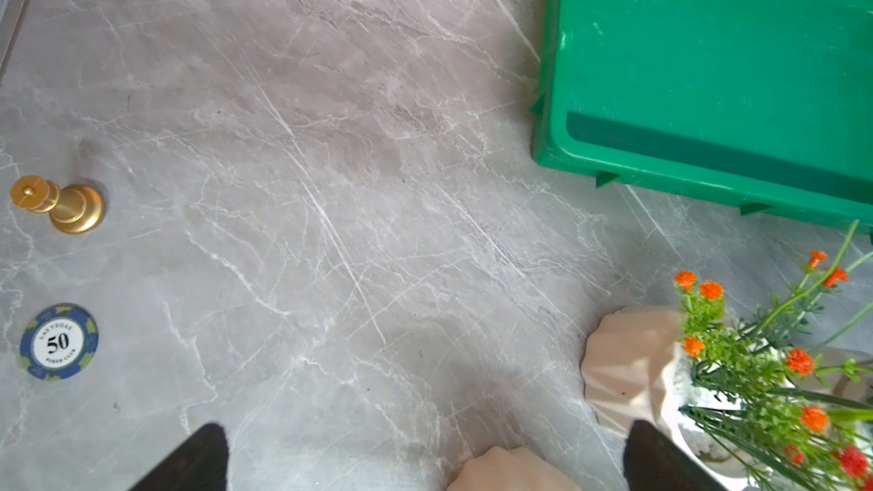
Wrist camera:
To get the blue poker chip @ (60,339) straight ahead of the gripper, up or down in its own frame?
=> down
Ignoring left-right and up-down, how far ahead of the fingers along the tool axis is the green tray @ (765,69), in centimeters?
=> 31.9 cm
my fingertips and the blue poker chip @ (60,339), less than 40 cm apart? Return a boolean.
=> true
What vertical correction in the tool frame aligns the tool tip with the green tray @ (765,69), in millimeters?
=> up: 29 mm
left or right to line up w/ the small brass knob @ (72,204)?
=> left
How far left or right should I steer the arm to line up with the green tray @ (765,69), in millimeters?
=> right: 301 mm
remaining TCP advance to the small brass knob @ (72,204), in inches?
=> 6.1 in
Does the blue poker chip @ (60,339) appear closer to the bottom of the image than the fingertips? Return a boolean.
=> false
